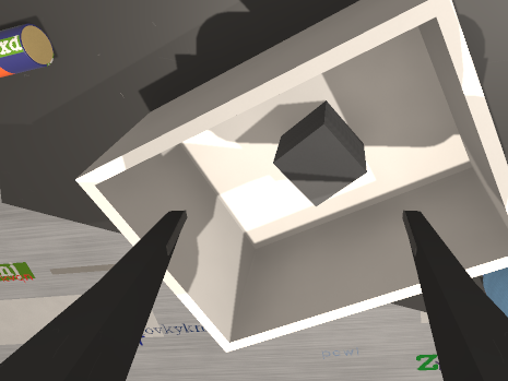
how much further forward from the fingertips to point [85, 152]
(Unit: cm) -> Approximately 7.6 cm.
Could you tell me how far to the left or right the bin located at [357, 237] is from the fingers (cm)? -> My estimate is 3.2 cm to the right.
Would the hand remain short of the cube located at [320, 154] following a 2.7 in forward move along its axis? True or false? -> false
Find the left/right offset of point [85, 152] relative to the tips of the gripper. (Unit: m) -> Should be 0.128 m to the left.
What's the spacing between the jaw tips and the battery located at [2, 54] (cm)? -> 16.1 cm from the fingertips.
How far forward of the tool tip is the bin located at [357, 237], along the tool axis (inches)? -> 1.6 in forward.
